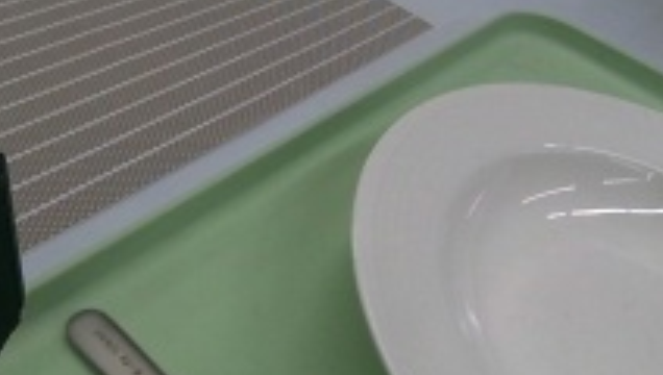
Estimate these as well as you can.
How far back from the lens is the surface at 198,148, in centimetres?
25.8
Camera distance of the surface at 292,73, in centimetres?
31.1
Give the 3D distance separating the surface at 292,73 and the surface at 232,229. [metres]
0.107
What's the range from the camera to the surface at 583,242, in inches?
10.7
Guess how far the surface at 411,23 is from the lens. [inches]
14.9
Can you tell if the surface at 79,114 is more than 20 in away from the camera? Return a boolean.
false
